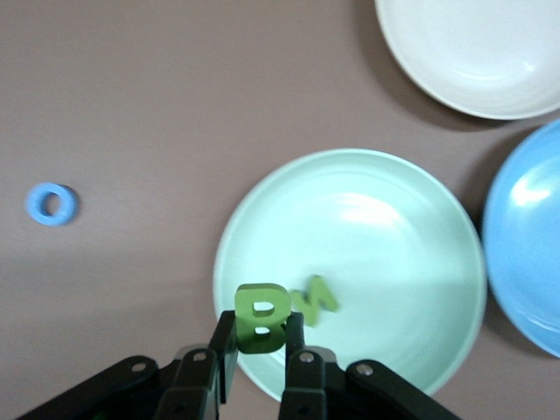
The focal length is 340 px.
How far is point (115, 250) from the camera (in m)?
0.265
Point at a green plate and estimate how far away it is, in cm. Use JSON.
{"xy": [356, 218], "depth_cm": 26.9}
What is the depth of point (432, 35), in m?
0.273
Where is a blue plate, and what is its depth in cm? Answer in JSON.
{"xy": [521, 213], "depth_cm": 27.6}
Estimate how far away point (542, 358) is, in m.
0.282
